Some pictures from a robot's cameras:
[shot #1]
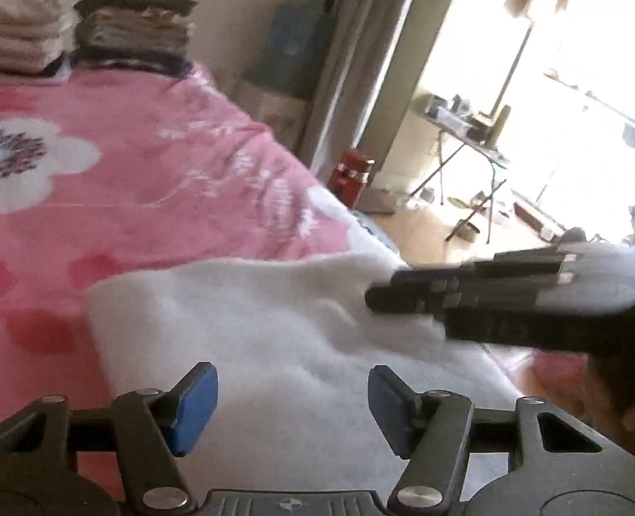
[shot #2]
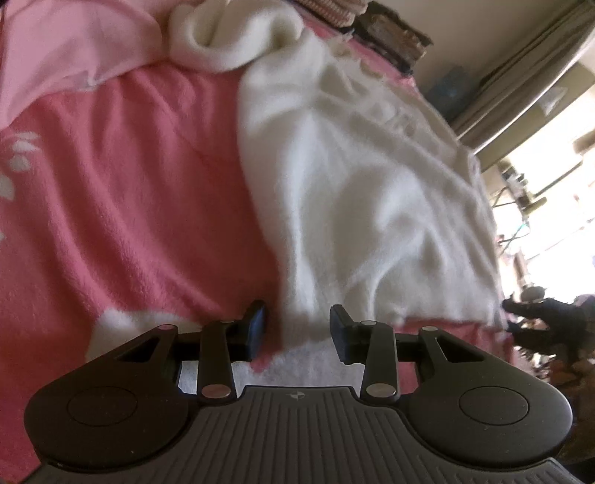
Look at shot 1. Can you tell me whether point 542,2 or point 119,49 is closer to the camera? point 119,49
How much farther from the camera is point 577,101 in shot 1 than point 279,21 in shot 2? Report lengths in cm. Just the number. 230.3
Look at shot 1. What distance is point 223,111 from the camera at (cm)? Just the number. 69.4
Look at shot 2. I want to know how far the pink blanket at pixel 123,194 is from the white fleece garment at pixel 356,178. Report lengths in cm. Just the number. 19.8
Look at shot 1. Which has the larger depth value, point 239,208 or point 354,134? point 354,134
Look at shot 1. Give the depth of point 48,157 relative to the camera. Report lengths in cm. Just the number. 41.3
